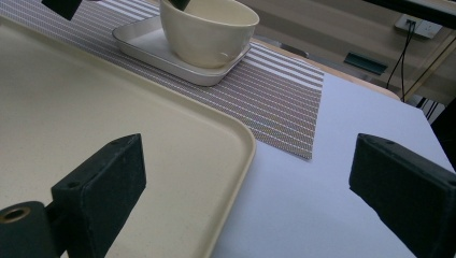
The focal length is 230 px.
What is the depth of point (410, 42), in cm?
112.4
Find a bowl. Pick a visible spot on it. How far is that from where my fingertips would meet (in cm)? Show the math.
Where the fingertips would meet: pixel (246, 142), depth ≈ 11.2 cm
Bowl: pixel (208, 30), depth ≈ 23.8 cm
Forward = object depth - fingertip depth = 23.8 - 11.2 = 12.6 cm
Right of the fingertips ≈ -2.9 cm
Down from the fingertips ≈ -10.7 cm
Distance = √(forward² + right² + down²) = √(12.6² + (-2.9)² + (-10.7)²) = 16.8 cm
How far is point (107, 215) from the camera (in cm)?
6.8
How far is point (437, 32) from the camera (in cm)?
106.7
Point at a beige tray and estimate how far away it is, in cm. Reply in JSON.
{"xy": [76, 103], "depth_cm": 19.5}
